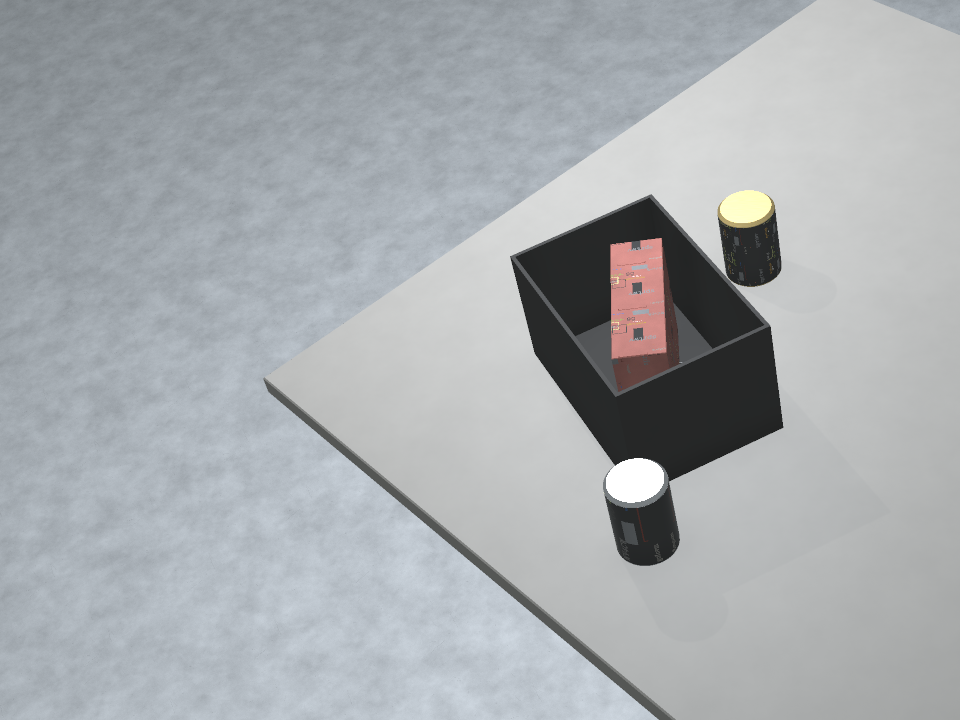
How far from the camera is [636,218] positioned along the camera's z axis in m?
2.239

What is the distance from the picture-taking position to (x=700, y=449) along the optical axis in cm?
209.2

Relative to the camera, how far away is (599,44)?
4291 mm

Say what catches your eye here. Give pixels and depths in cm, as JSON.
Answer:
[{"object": "can", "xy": [641, 511], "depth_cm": 194.8}]

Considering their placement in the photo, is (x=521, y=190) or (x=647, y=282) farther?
(x=521, y=190)

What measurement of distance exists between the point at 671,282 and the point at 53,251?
2.231 meters

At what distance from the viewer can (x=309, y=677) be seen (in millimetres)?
3061

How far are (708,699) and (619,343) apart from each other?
430mm

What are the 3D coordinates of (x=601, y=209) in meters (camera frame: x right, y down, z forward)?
(0.173, -0.214, 2.502)

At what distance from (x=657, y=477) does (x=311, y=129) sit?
8.184 ft

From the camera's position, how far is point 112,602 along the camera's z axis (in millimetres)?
3285

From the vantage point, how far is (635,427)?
2025mm

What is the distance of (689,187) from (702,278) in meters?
0.365

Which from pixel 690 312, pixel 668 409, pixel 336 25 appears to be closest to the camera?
pixel 668 409

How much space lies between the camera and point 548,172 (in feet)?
13.000

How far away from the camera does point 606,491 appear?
1.965m

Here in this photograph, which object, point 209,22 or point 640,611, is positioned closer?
point 640,611

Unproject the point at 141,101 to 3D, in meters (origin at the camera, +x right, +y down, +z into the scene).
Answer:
(-0.873, -0.667, 4.533)
